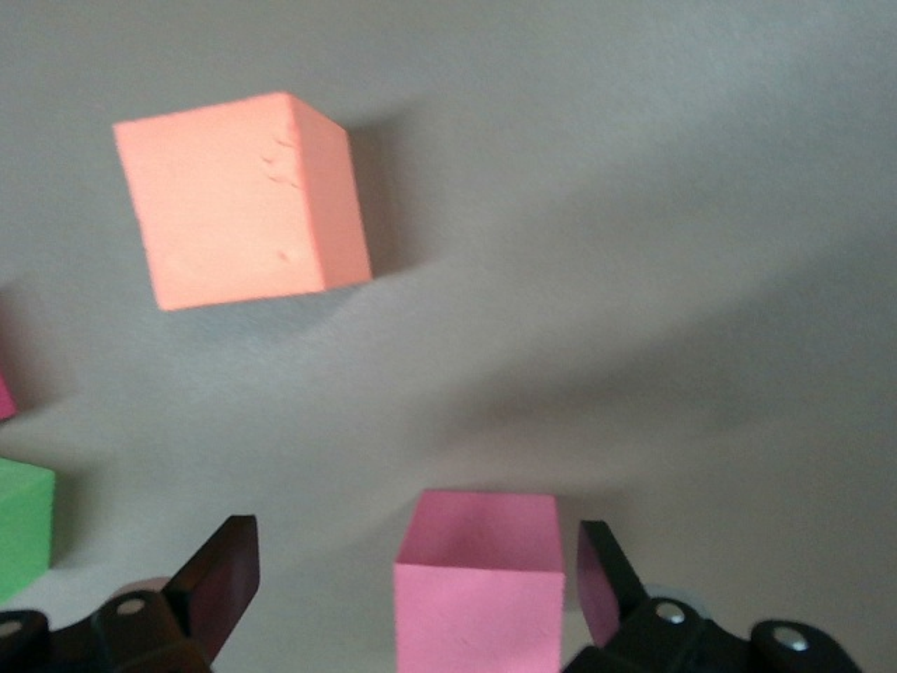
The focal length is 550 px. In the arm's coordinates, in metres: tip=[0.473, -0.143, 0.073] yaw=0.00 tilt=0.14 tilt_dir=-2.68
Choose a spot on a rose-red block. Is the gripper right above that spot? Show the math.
Rose-red block: pixel (484, 576)
Going straight down, the gripper lands at: (452, 454)
Offset right in the picture ≈ 0.018 m
Offset up in the picture ≈ -0.023 m
Picture right, in the arm's axes = (cos(yaw), sin(yaw)) = (cos(0.00), sin(0.00)) = (1.000, 0.000)
Picture up, in the arm's axes = (-sin(yaw), cos(yaw)) = (0.000, 1.000)
Move = offset right × picture right + offset up × picture up = 0.018 × (1.000, 0.000) + (-0.023) × (0.000, 1.000) = (0.018, -0.023) m
New position = tip + move = (0.473, -0.143) + (0.018, -0.023) = (0.491, -0.166) m
Distance to move = √(0.018² + (-0.023)²) = 0.029 m
Lined up (within 0.02 m)? 0.029 ≥ 0.02, so no
